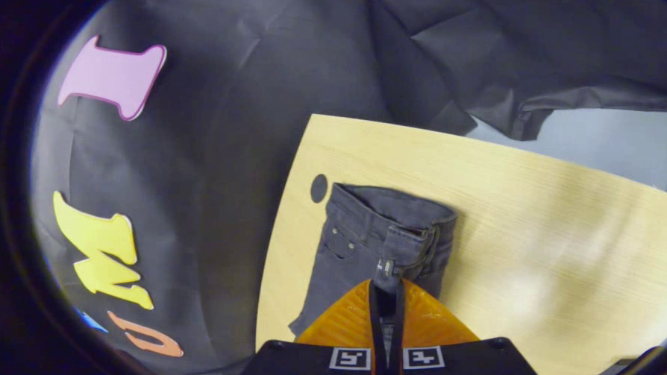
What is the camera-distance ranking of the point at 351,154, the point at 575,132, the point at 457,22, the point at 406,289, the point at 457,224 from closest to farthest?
the point at 406,289
the point at 457,224
the point at 351,154
the point at 457,22
the point at 575,132

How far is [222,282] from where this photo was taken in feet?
1.737

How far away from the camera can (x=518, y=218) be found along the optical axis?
0.538 ft

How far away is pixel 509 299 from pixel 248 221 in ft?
1.708

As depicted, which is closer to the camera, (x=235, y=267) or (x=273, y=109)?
(x=273, y=109)

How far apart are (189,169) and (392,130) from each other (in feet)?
1.279

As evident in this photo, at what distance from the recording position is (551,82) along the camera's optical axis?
47.1 centimetres

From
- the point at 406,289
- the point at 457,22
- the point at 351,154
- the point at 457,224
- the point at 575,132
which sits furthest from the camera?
the point at 575,132

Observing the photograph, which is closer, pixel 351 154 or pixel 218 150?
pixel 351 154

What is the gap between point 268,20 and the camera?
0.366 m

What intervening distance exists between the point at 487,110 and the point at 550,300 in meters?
0.856

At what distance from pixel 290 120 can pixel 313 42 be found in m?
0.207

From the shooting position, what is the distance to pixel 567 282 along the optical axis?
0.111 meters

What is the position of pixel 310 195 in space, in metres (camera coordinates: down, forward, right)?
(0.018, 0.449, -0.043)

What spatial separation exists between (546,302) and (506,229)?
9.2cm

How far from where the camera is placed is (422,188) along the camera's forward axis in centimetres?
25.5

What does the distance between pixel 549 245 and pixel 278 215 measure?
20.56 inches

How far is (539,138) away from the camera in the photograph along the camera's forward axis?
0.616 meters

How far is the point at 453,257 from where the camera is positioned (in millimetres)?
209

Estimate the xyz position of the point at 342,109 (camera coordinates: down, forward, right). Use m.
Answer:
(-0.211, 0.544, 0.015)

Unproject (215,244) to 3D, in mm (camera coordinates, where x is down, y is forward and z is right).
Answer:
(146, 494, -278)

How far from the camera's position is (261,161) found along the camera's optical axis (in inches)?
19.92

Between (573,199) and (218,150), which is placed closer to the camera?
(573,199)
